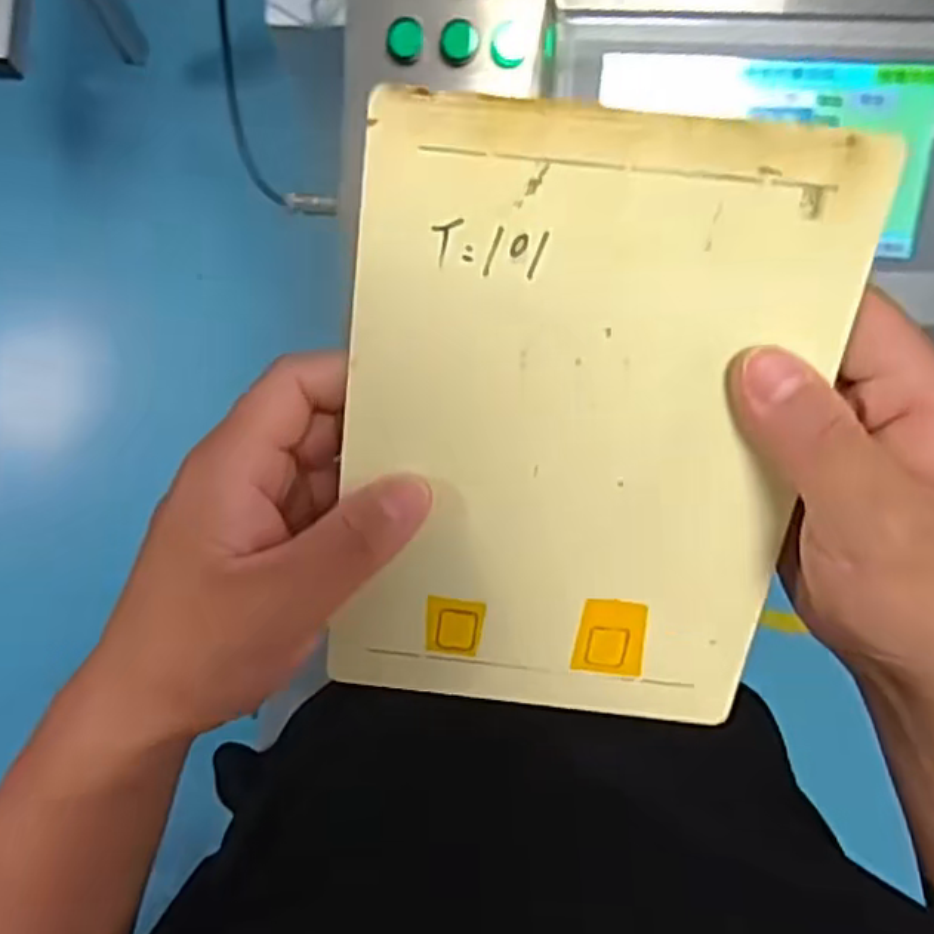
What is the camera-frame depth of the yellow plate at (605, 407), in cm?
26.0
